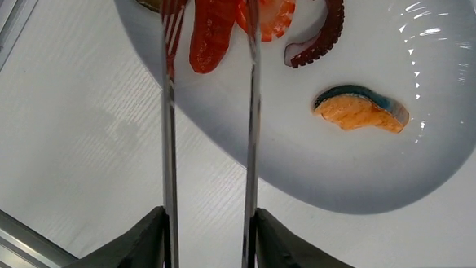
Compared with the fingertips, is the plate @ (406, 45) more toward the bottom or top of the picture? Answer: Top.
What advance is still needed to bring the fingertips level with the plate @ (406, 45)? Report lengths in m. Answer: Approximately 0.152 m.
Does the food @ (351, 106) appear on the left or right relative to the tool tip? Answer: Right.
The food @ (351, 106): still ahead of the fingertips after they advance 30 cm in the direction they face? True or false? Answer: False.
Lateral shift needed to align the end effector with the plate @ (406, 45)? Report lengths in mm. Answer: 147 mm to the right.
